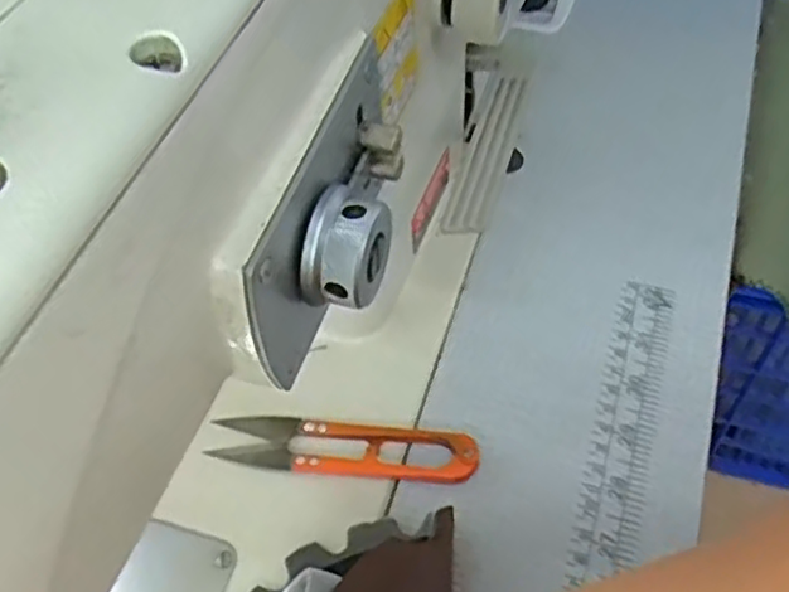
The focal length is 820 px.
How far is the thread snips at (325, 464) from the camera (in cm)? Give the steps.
Endpoints: (211, 422), (478, 448)
Real size ≈ 11.9 cm
Size in the image = √((478 - 211)² + (448 - 422)²) = 268 px
Distance = focal length × real size / size in the image = 820 × 11.9 / 268 = 36.4 cm
